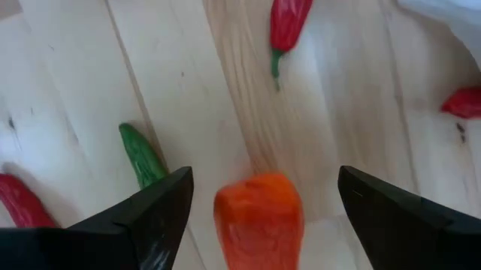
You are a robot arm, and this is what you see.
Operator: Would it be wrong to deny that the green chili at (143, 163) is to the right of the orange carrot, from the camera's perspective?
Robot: No.
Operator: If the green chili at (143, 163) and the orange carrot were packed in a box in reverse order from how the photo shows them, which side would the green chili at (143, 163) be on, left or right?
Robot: Right.
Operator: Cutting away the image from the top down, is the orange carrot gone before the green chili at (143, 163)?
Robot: No.
